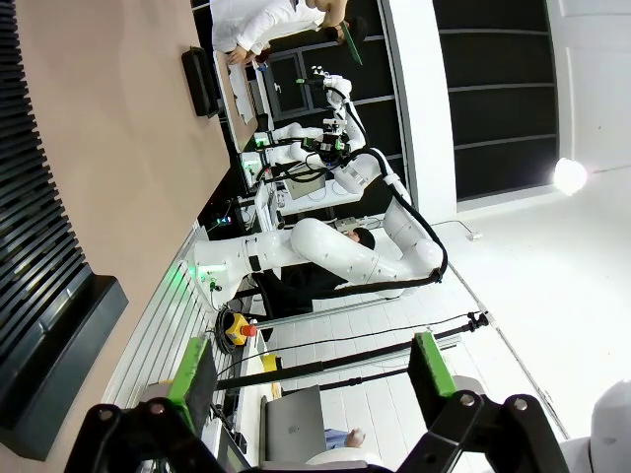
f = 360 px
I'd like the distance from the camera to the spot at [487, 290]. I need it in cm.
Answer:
372.3
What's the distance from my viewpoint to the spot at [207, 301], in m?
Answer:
0.946
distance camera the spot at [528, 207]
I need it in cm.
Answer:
500.5
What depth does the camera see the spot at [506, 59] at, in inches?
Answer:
171.0
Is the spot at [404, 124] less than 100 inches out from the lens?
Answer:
no
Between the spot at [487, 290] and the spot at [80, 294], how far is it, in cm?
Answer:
412.4
